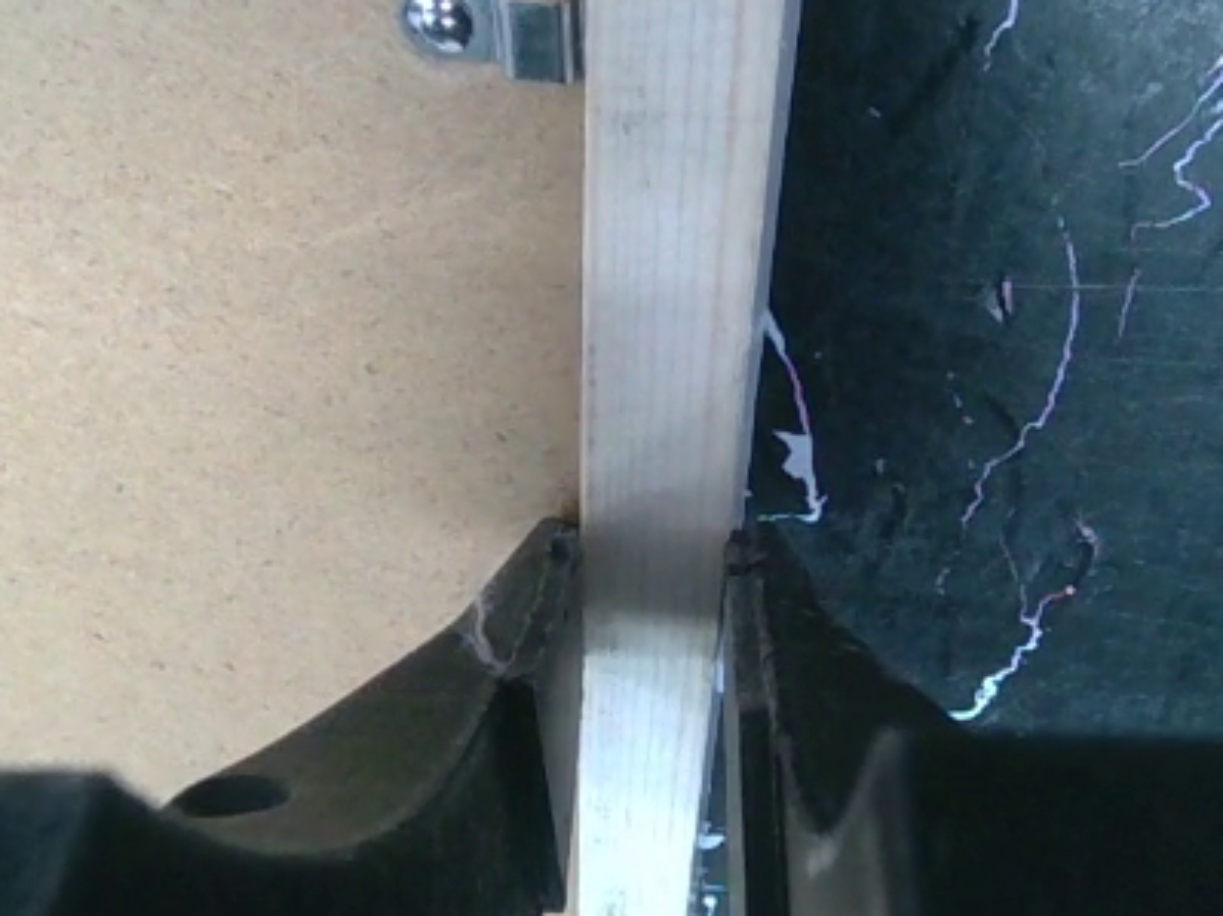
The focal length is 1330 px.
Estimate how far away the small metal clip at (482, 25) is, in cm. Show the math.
Physical span ≈ 1.5 cm
Opposite edges: (400, 6), (576, 47)
Span in the image = sqrt((576 - 400)^2 + (47 - 6)^2) = 181 px
Depth = focal length * physical span / span in the image = 1330 * 1.5 / 181 = 11.0 cm
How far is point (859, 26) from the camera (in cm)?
12.0
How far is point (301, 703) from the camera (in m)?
0.179
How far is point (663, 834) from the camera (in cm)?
17.2
